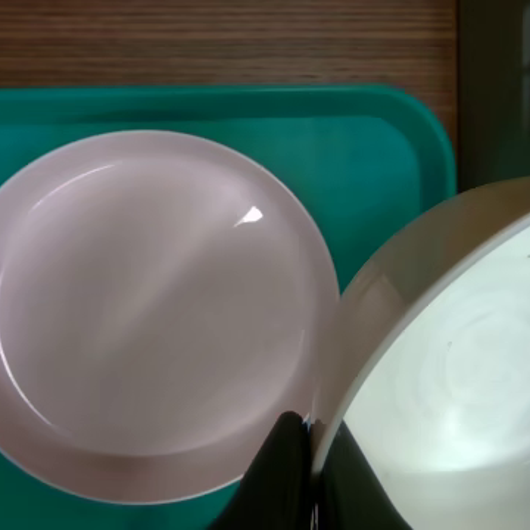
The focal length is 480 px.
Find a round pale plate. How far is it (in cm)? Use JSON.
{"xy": [142, 287], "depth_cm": 24.6}
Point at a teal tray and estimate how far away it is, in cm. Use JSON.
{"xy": [351, 145], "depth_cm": 26.6}
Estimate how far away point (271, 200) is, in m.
0.25
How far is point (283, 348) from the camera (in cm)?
26.3
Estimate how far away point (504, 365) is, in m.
0.12
